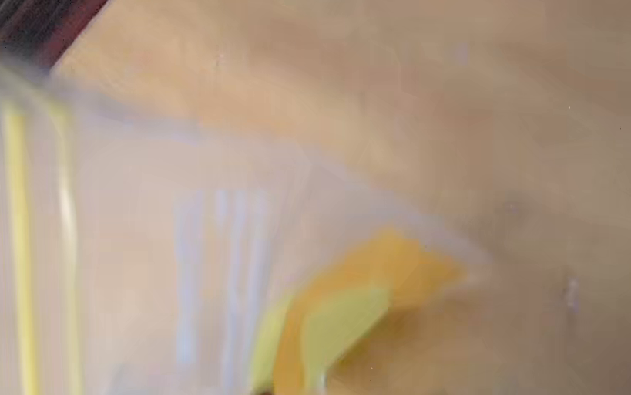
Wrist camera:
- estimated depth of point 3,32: 18.0 inches
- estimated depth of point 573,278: 8.2 inches
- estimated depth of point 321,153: 10.7 inches
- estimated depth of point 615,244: 8.3 inches
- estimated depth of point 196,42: 14.0 inches
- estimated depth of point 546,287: 8.2 inches
